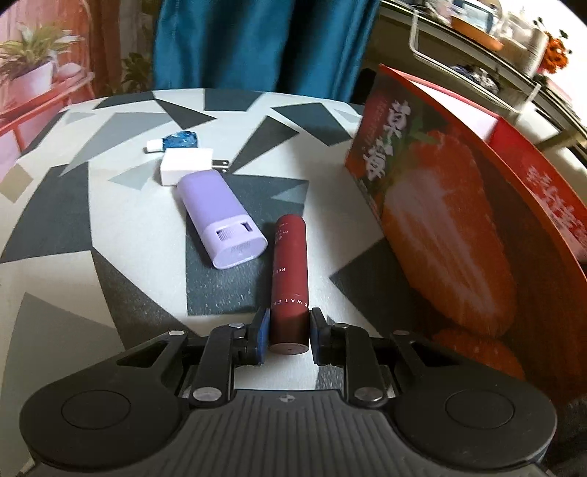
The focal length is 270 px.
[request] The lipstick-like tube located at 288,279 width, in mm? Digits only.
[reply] 21
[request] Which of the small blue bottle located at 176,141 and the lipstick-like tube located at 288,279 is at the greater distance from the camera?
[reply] small blue bottle
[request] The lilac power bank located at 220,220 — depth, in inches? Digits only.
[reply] 7.3
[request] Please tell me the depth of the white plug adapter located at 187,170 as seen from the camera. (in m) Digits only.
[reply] 0.220
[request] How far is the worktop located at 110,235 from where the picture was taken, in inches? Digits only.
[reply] 7.3
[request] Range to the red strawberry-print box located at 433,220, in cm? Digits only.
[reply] 17.7
